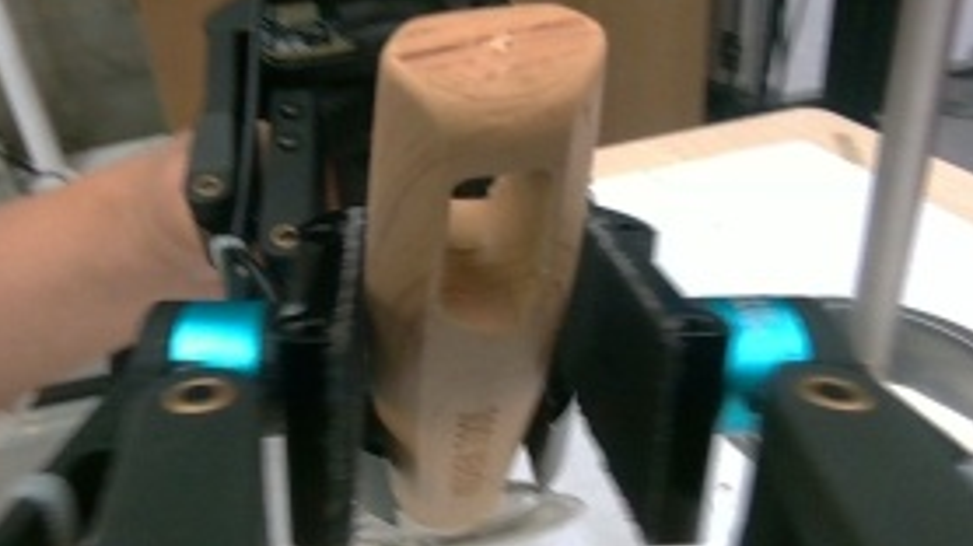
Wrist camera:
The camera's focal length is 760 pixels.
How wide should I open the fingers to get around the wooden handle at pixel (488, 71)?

About 23 mm, judging by the image.

